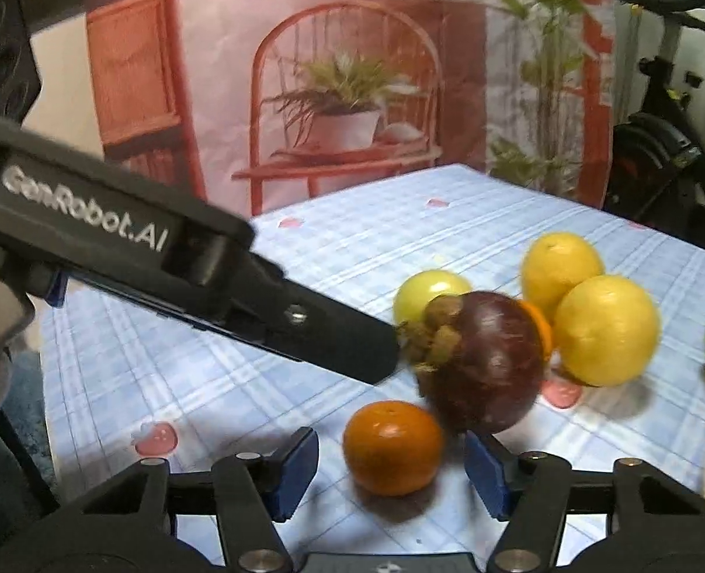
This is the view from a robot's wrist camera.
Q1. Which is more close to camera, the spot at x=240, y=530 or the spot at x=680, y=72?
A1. spot at x=240, y=530

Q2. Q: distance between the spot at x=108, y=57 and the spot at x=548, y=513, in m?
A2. 0.970

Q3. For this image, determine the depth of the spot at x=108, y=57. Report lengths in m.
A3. 0.693

